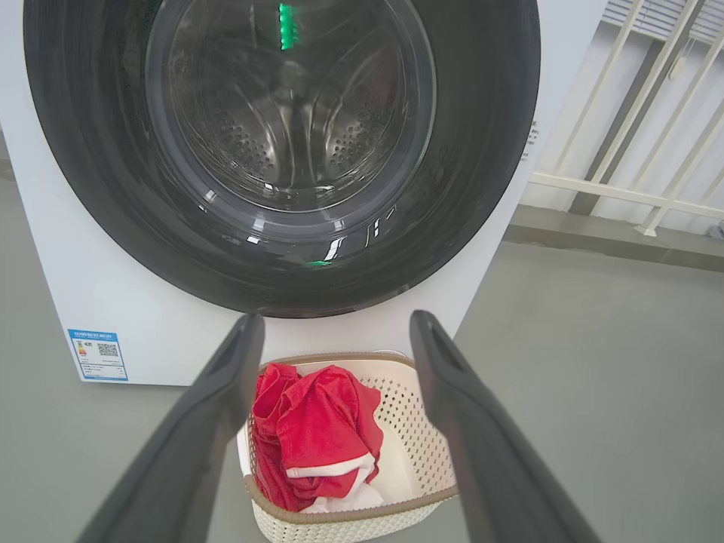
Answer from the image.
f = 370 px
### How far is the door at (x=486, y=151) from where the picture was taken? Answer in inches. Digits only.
16.9

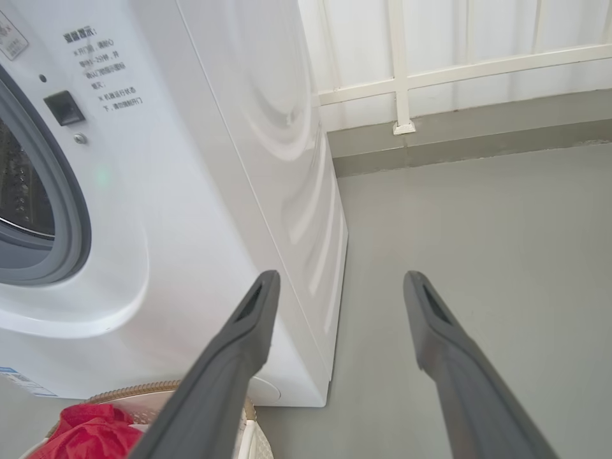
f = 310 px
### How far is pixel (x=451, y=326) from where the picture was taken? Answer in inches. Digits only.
3.1

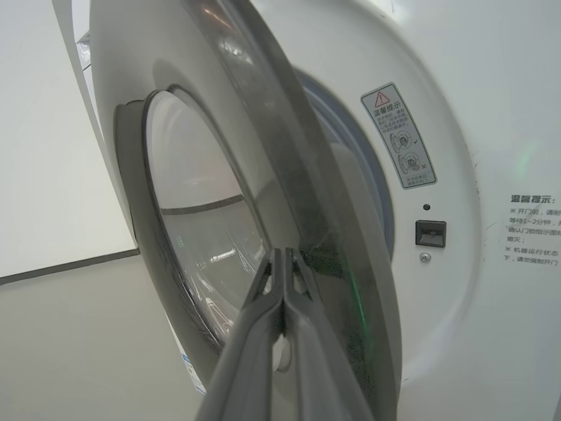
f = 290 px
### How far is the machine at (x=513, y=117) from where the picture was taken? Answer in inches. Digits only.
7.6

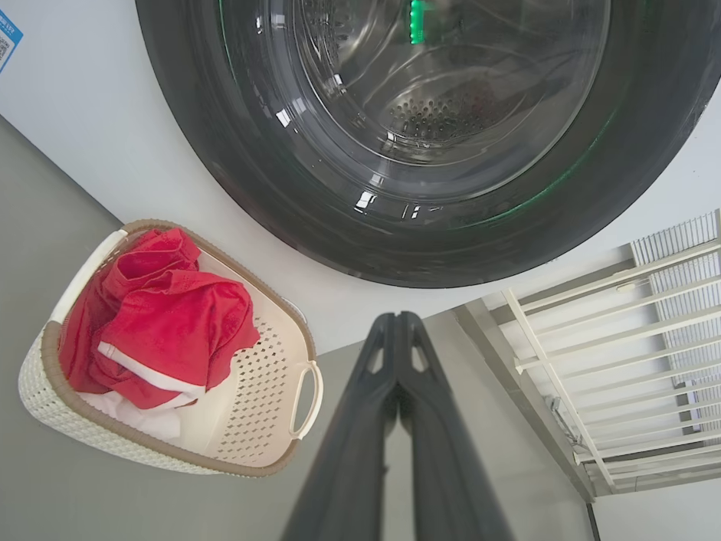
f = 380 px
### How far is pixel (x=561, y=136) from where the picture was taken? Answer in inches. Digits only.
14.4

